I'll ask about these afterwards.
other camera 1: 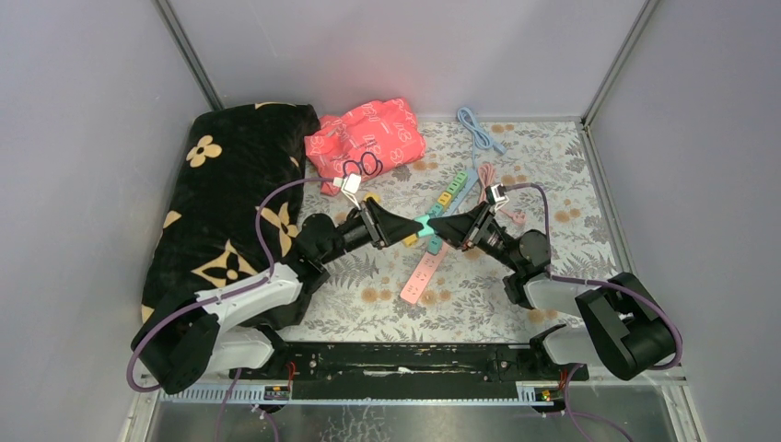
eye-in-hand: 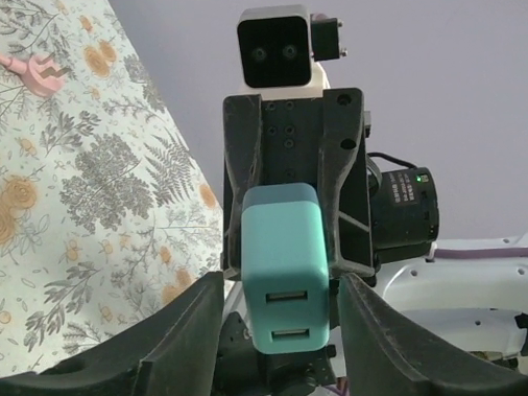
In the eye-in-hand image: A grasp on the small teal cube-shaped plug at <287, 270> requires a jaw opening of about 2.5 centimeters.
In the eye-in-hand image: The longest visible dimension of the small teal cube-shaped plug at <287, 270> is 5.7 centimeters.
